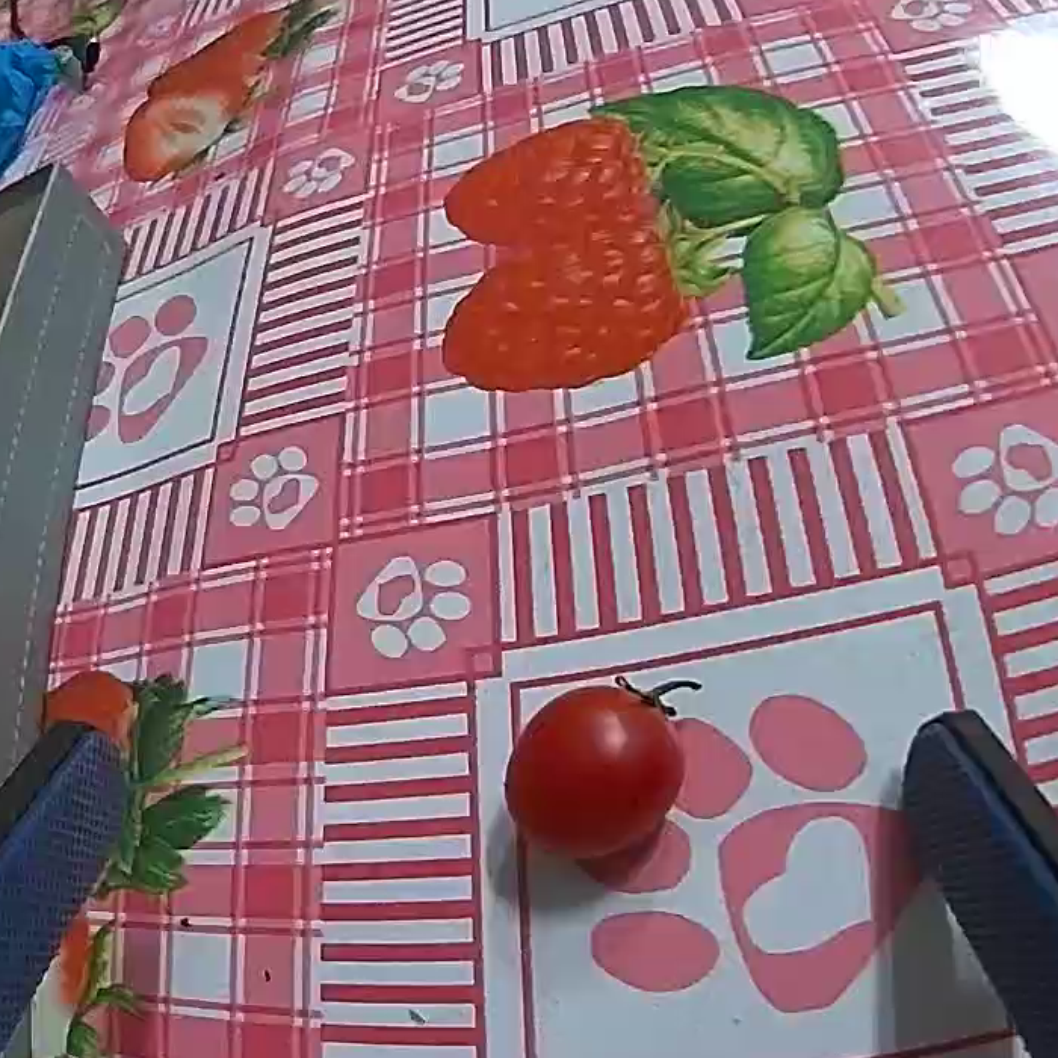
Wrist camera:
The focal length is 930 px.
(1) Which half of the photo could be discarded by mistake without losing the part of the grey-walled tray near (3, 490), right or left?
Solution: Right.
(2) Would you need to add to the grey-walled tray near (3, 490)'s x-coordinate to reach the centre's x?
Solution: Yes.
